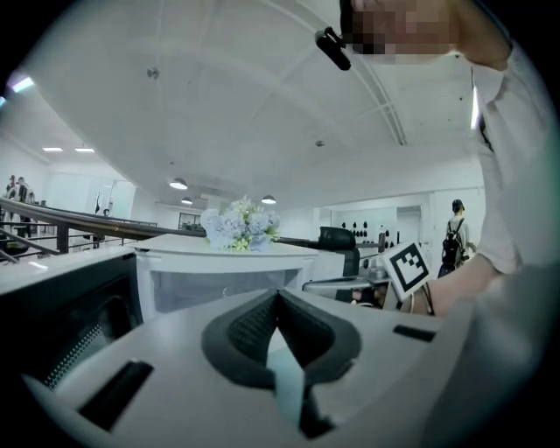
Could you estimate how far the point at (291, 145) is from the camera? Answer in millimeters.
Roughly 3405 millimeters from the viewpoint.
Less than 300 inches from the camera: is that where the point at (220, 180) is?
yep
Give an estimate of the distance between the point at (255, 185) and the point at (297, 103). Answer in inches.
About 165.1 inches.
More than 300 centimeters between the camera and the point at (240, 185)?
yep
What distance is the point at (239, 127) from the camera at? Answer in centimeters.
That's 275.9 centimeters.
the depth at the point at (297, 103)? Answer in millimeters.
Approximately 1982 millimeters.
